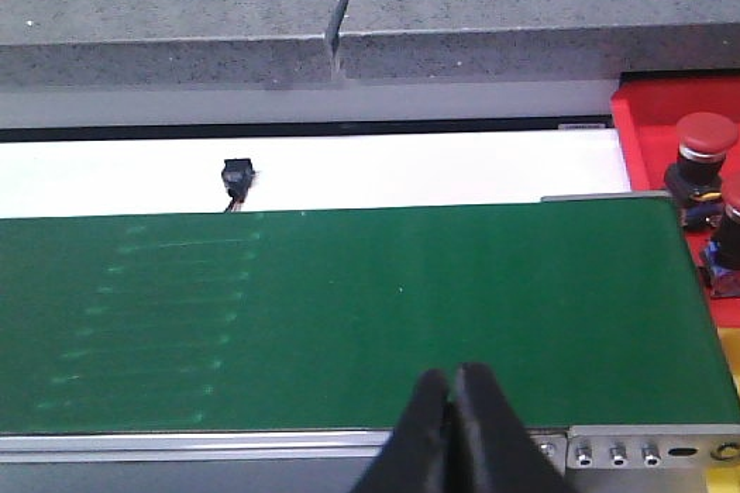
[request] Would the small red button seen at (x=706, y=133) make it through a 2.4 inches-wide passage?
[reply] yes
